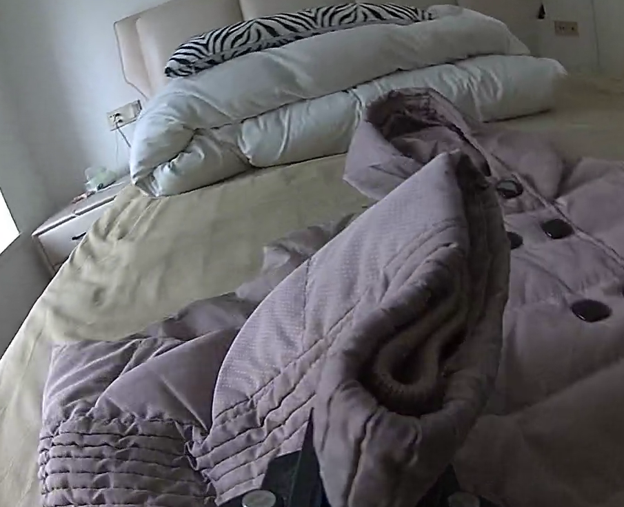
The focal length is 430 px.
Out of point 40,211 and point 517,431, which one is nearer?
point 517,431

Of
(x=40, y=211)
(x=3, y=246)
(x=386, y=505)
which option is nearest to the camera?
(x=386, y=505)

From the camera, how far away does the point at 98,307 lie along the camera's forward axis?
0.47 m

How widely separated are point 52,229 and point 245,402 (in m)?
1.68

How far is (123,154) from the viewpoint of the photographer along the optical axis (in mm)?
1767

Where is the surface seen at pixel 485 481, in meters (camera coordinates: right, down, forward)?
(0.073, 0.097, 0.150)

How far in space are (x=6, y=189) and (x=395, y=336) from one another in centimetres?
190.7

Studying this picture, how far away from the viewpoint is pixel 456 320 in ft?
0.24

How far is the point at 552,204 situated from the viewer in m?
0.38

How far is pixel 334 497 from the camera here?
0.209 feet

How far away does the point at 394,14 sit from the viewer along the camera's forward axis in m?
0.83

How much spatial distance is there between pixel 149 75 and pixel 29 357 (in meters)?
1.46

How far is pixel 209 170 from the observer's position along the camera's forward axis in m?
0.84

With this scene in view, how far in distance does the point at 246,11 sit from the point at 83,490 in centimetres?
172.5

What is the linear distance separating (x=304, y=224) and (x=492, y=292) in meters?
0.46

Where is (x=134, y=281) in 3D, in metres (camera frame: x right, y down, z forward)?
(-0.230, 0.030, 0.510)

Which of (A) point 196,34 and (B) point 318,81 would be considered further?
(A) point 196,34

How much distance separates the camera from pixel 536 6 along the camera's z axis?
1.67 metres

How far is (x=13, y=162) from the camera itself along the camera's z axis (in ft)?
4.92

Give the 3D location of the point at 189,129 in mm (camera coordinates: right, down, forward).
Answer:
(-254, -259, 820)

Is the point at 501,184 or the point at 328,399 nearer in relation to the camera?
the point at 328,399

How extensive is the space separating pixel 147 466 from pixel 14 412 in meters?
0.31

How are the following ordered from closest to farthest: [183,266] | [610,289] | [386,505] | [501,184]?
1. [386,505]
2. [610,289]
3. [501,184]
4. [183,266]
